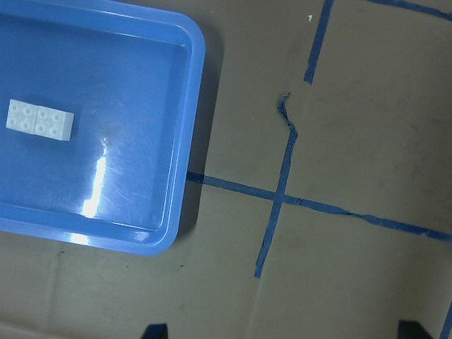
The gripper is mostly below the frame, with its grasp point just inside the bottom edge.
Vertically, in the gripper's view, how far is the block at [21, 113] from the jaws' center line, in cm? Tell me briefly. 12 cm up.
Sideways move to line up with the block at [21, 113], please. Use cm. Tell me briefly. Estimate: 27 cm left.
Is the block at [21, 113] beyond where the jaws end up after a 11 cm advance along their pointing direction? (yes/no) yes
